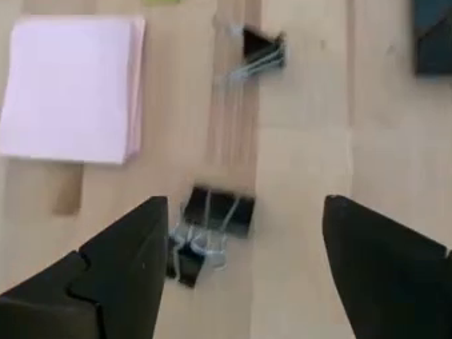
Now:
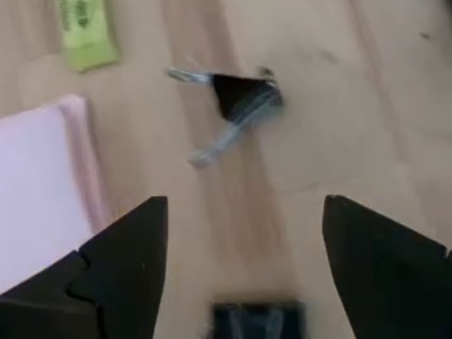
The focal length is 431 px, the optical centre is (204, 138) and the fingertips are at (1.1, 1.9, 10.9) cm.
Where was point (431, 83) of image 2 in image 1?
[385, 81]
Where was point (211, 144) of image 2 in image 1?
[226, 75]
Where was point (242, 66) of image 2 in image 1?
[263, 30]
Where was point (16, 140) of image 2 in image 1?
[88, 37]
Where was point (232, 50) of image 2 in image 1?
[260, 18]
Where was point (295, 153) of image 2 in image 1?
[280, 102]
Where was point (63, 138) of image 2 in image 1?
[126, 45]
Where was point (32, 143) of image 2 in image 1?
[100, 43]
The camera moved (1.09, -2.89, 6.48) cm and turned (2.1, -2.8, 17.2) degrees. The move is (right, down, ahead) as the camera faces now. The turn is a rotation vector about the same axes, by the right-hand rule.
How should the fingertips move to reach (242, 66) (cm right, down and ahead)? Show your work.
Same point in image 1: (263, 30)
Lens distortion: small
Without the rotation = (263, 30) rotated by (-2.1, 2.8, -17.2) degrees = (251, 30)
Shift in y = 30 − 66 = -36 px
Pixels from centre = 30 − 138 = -108 px
Depth = (focal length × move down − pixels from centre × move ahead) ÷ shift = (431 × (-2.89) − (-108) × 6.48) ÷ (-36) = (-1245.59 − (-699.84)) ÷ (-36) = -545.75 ÷ (-36) = 15.2 cm
Right of the camera = (x − centre x) × depth ÷ focal length = (242 − 204) × 15.2 ÷ 431 = 1.3 cm
Down from the camera = (y − centre y) × depth ÷ focal length = (66 − 138) × 15.2 ÷ 431 = -2.5 cm
From the fingertips = (right, down, depth) − fingertips = (1.3, -2.5, 15.2) − (1.1, 1.9, 10.9) = (0.2, -4.4, 4.3) cm
If I closed now, would that point be between the fingertips? no
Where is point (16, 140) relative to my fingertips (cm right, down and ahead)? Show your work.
Same point in image 1: (88, 37)
Lens distortion: small
Without the rotation = (88, 37) rotated by (-2.1, 2.8, -17.2) degrees = (89, 89)
Shift in x = 89 − 16 = 73 px
Pixels from centre = 89 − 204 = -115 px
Depth = (focal length × move right − pixels from centre × move ahead) ÷ shift = (431 × 1.09 − (-115) × 6.48) ÷ 73 = (469.79 − (-745.2)) ÷ 73 = 1214.99 ÷ 73 = 16.6 cm
Right of the camera = (x − centre x) × depth ÷ focal length = (16 − 204) × 16.6 ÷ 431 = -7.2 cm
Down from the camera = (y − centre y) × depth ÷ focal length = (140 − 138) × 16.6 ÷ 431 = 0.1 cm
From the fingertips = (right, down, depth) − fingertips = (-7.2, 0.1, 16.6) − (1.1, 1.9, 10.9) = (-8.3, -1.8, 5.7) cm
If I closed now, would that point be between the fingertips? no
